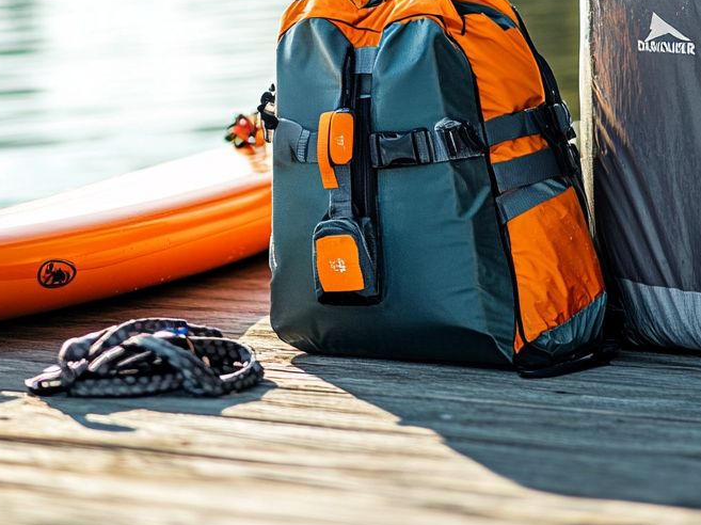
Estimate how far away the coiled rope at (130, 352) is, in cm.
252.1
